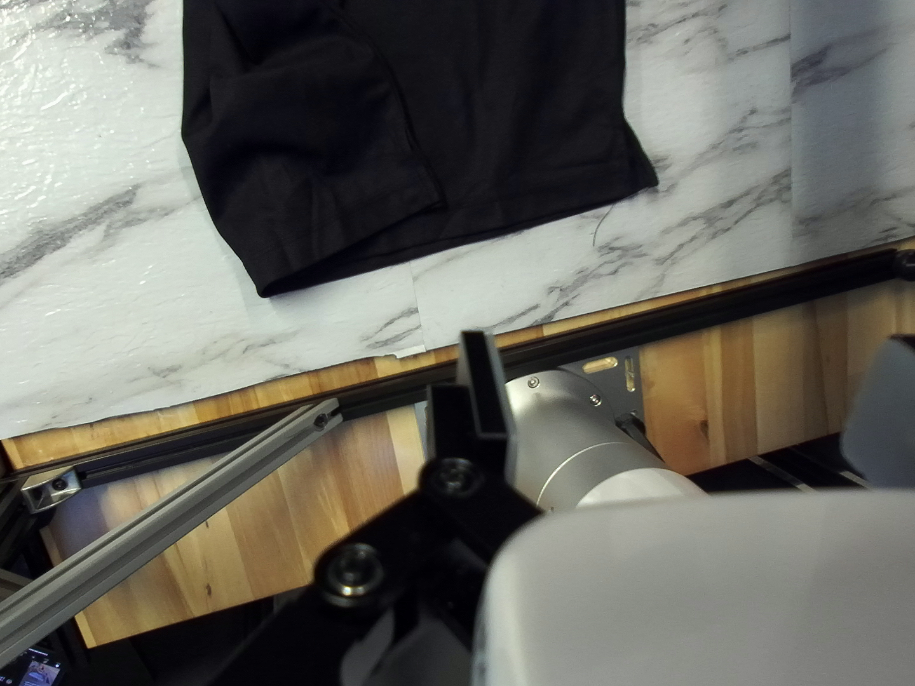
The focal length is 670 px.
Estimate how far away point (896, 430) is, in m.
0.14
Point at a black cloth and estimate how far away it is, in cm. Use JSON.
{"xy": [405, 127], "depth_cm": 45.0}
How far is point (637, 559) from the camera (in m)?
0.07
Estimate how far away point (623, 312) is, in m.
0.53
